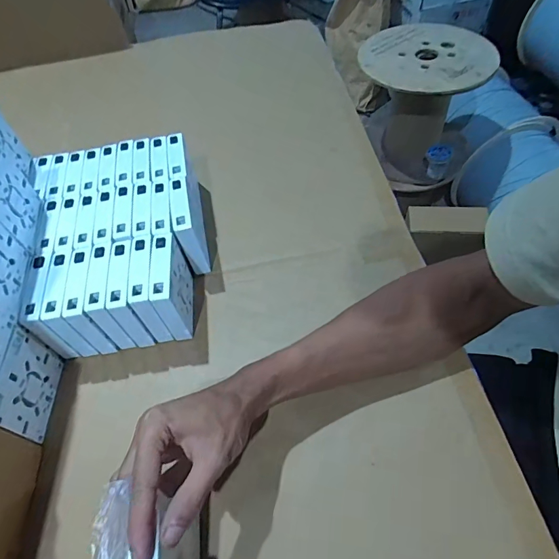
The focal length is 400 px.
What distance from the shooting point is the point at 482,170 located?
1276 millimetres

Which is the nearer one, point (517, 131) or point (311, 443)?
point (311, 443)

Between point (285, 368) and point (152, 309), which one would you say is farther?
point (152, 309)

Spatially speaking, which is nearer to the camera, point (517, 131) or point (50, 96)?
point (50, 96)

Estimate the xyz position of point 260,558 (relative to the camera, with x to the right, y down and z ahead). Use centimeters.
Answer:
(-1.6, 22.6, 32.7)

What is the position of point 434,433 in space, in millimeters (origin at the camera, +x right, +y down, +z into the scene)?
(142, 141, 371)

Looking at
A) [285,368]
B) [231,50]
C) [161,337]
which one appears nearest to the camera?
[285,368]

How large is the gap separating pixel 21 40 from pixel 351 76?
128.8 cm

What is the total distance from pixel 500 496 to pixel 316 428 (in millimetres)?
164

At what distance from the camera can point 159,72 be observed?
2.893 ft

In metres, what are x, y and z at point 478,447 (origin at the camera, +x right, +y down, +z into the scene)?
(0.178, 0.150, 0.362)

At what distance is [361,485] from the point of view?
1.164ft

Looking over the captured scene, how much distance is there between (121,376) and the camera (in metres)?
0.436

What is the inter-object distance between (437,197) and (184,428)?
4.706ft

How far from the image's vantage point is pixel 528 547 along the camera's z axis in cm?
32.1

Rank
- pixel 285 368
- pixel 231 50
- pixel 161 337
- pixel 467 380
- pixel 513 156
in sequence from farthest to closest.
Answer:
1. pixel 513 156
2. pixel 231 50
3. pixel 161 337
4. pixel 467 380
5. pixel 285 368

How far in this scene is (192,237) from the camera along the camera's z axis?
454 mm

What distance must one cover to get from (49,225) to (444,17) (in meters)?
1.754

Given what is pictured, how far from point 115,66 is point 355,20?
46.39 inches

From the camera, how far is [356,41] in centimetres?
168.9

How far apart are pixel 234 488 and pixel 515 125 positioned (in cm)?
132.2

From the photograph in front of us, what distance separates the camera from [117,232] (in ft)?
1.463

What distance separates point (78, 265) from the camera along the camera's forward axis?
0.421 meters
